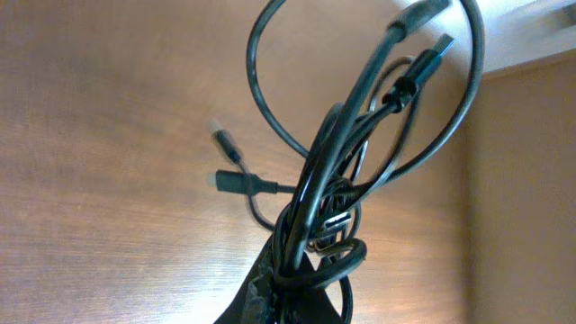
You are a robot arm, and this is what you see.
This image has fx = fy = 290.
3D dist pixel [315, 284] to pixel [133, 207]:
23.1 cm.
greater camera distance (pixel [433, 29], pixel [225, 259]):
Pixel [433, 29].
closest between pixel [315, 284] and pixel [546, 140]:
Pixel [315, 284].
nearer the camera, pixel [53, 264] or pixel [199, 137]:
Pixel [53, 264].
camera range to pixel [133, 207]:
25.3 cm.
distance from pixel [433, 29] to pixel [225, 259]:
67.4 cm.
